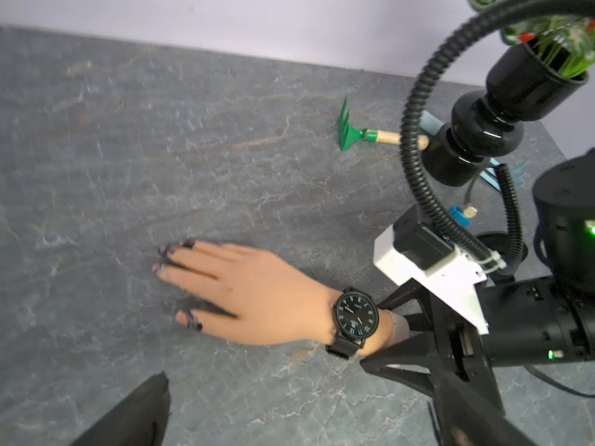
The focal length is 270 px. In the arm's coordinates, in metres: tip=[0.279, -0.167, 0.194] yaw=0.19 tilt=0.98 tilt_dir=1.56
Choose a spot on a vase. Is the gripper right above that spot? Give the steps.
Vase: pixel (485, 125)
Where the gripper would land: (239, 389)
Gap right in the image ≈ 0.289 m
Gap up in the image ≈ 0.295 m
Image right, in the arm's axes = (cos(yaw), sin(yaw)) = (cos(0.19), sin(0.19)) = (0.982, 0.189)
Image up, in the arm's axes = (-sin(yaw), cos(yaw)) = (-0.189, 0.982)
Move = gap right × image right + gap up × image up = 0.289 × (0.982, 0.189) + 0.295 × (-0.189, 0.982) = (0.228, 0.344) m
Goal = tip + move = (0.279, -0.167) + (0.228, 0.344) = (0.507, 0.177) m
Length of the move = √(0.228² + 0.344²) = 0.413 m
Lined up (within 0.02 m)? 0.413 ≥ 0.02, so no
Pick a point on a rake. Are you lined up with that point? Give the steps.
Rake: pixel (347, 130)
Where the gripper would land: (239, 389)
Gap right in the image ≈ 0.129 m
Gap up in the image ≈ 0.326 m
Image right, in the arm's axes = (cos(yaw), sin(yaw)) = (cos(0.19), sin(0.19)) = (0.982, 0.189)
Image up, in the arm's axes = (-sin(yaw), cos(yaw)) = (-0.189, 0.982)
Move = gap right × image right + gap up × image up = 0.129 × (0.982, 0.189) + 0.326 × (-0.189, 0.982) = (0.065, 0.345) m
Goal = tip + move = (0.279, -0.167) + (0.065, 0.345) = (0.344, 0.178) m
Length of the move = √(0.065² + 0.345²) = 0.351 m
Lined up (within 0.02 m)? 0.351 ≥ 0.02, so no
